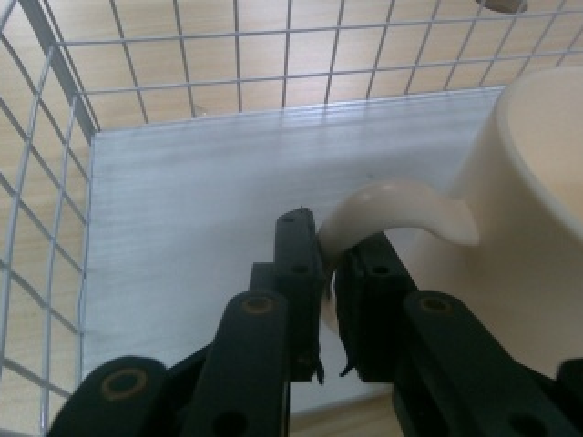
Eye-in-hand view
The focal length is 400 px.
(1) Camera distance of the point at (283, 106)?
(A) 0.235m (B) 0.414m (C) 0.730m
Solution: A
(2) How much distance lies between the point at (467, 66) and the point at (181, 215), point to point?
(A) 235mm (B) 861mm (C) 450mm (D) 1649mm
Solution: A
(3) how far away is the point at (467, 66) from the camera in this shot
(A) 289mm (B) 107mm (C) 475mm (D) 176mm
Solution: A
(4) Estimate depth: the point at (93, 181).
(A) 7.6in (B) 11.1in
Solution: A
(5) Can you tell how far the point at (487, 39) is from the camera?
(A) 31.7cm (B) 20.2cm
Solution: A
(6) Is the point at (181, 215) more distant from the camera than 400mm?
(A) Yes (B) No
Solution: B
